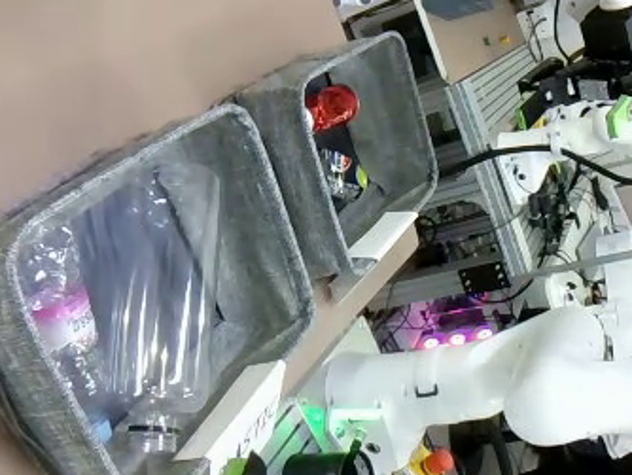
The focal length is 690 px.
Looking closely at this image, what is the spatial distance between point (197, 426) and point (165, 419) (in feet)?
0.098

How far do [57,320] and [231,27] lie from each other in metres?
0.419

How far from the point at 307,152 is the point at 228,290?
15.5cm

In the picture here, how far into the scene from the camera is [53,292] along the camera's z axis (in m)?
0.507

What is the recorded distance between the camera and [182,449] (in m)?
0.518

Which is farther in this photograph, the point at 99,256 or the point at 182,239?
the point at 182,239

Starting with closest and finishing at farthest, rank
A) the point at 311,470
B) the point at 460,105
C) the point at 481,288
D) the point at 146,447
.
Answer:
the point at 146,447
the point at 311,470
the point at 460,105
the point at 481,288

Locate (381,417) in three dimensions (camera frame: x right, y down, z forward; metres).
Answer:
(0.089, 0.252, 0.939)

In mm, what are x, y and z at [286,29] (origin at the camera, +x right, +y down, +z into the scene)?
(-42, -270, 866)

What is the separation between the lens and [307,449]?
36.90 inches

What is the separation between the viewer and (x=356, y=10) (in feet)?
6.434

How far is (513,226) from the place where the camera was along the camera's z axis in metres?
1.981

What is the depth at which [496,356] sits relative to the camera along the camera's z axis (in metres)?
0.888

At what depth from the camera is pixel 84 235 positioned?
0.547 meters

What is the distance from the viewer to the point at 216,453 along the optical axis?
51.1 cm

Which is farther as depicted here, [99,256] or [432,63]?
[432,63]

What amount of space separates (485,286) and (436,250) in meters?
0.232

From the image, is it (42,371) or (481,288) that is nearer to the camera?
(42,371)

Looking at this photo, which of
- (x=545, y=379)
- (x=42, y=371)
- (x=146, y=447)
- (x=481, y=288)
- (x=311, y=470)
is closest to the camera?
(x=42, y=371)

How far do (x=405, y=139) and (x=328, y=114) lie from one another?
0.151 m

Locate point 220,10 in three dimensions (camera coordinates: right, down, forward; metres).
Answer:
(-0.114, -0.261, 0.760)

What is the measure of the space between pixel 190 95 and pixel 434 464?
0.725 metres

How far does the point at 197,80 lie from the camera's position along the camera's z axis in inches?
27.86
